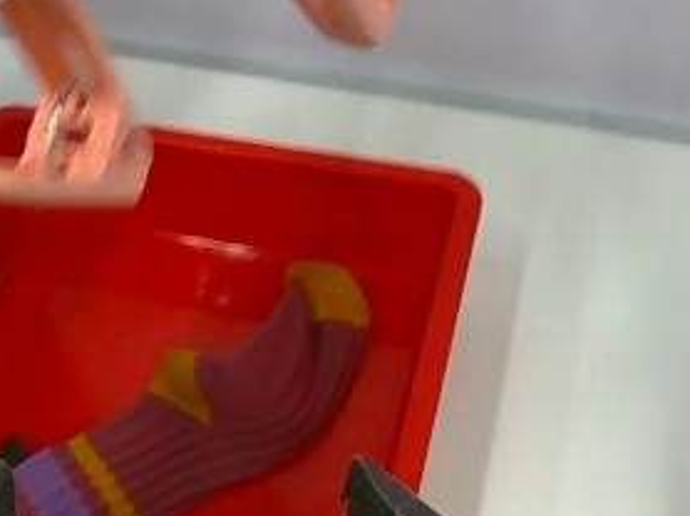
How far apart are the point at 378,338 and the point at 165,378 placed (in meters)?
0.12

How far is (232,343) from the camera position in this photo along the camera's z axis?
54.7 cm

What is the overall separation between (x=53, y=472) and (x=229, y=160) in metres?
0.20

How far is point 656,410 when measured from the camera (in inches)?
20.94

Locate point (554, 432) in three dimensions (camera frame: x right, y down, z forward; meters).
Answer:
(0.108, 0.092, 0.521)

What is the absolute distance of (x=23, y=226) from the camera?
0.59 meters

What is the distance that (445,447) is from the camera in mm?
513

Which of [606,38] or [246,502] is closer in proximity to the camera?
[246,502]

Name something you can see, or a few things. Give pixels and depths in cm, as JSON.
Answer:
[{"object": "purple striped sock", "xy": [194, 427], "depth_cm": 49.8}]

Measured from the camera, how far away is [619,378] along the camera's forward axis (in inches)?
21.43

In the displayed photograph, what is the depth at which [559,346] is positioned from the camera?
558mm

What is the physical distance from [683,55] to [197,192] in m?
0.32

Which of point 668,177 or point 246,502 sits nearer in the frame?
point 246,502

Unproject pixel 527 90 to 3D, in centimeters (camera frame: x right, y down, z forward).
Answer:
(12.1, -11.2, 70.1)

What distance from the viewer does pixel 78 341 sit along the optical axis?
545mm

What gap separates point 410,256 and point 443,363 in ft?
0.38

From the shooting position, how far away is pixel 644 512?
49.3cm

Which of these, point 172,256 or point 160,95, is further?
point 160,95
